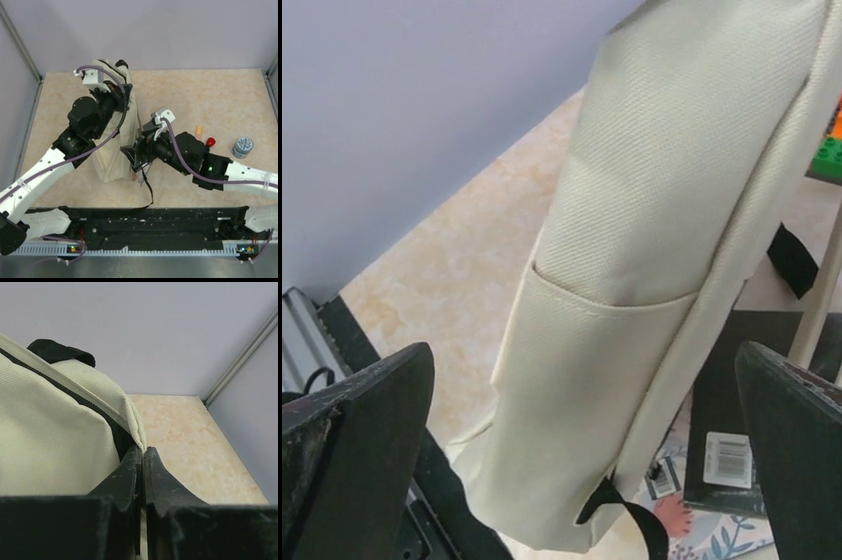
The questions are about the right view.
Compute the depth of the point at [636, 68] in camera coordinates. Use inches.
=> ~4.8 in
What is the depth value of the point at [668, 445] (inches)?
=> ~14.9 in
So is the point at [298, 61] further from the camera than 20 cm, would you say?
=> yes
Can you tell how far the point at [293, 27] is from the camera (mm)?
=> ~529 mm
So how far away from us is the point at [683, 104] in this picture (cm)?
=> ~11.9 cm
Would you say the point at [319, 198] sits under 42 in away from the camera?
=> yes
